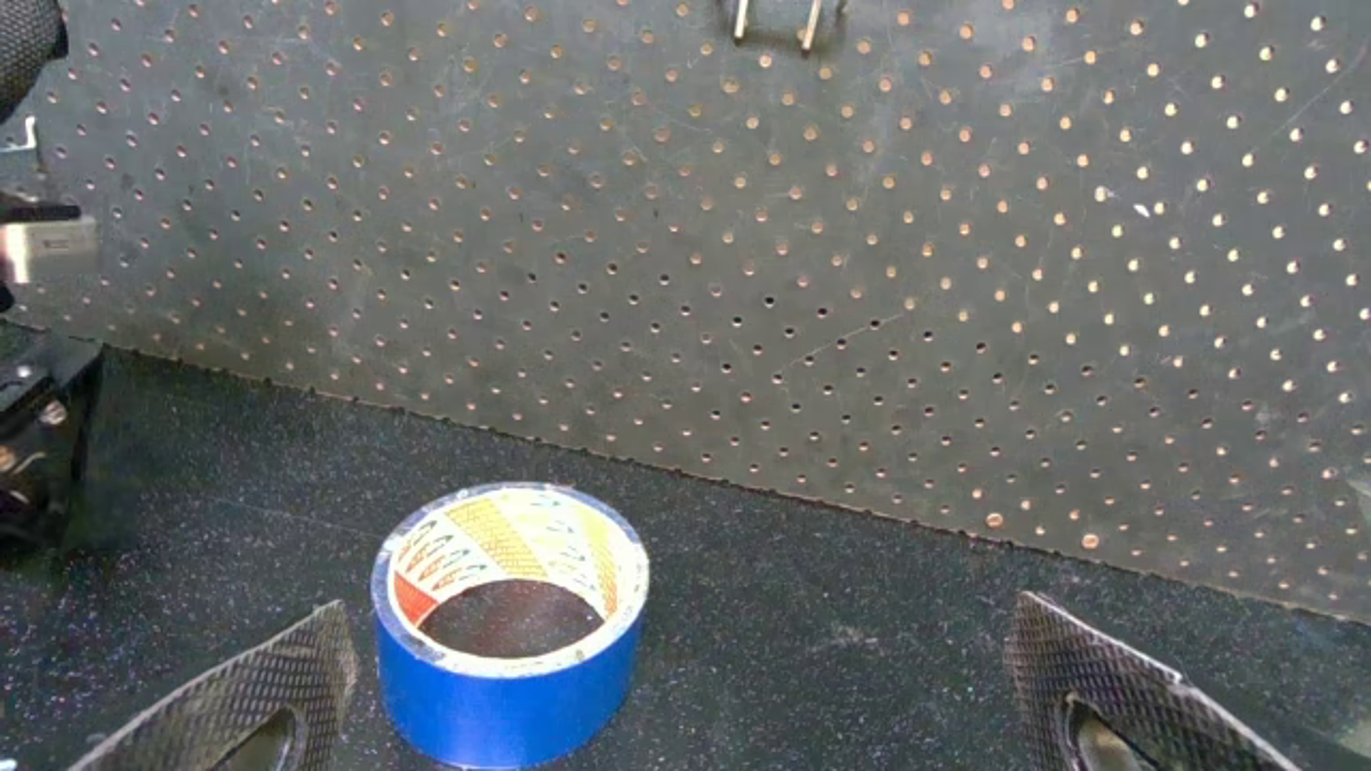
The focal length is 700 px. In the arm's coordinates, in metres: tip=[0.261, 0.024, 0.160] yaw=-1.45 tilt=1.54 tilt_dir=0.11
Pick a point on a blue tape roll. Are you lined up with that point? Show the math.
Blue tape roll: at (510, 622)
Going straight down, the gripper lands: below the image
Error right in the image ≈ -0.044 m
Error up in the image ≈ 0.124 m
Image right, in the arm's axes = (cos(yaw), sin(yaw)) = (cos(-1.45), sin(-1.45)) = (0.121, -0.993)
Image up, in the arm's axes = (-sin(yaw), cos(yaw)) = (0.993, 0.121)
Move = error right × image right + error up × image up = -0.044 × (0.121, -0.993) + 0.124 × (0.993, 0.121) = (0.118, 0.059) m
Goal = tip + move = (0.261, 0.024) + (0.118, 0.059) = (0.379, 0.083) m
Distance to move = √(0.118² + 0.059²) = 0.132 m
Lined up (within 0.02 m)? 0.132 ≥ 0.02, so no
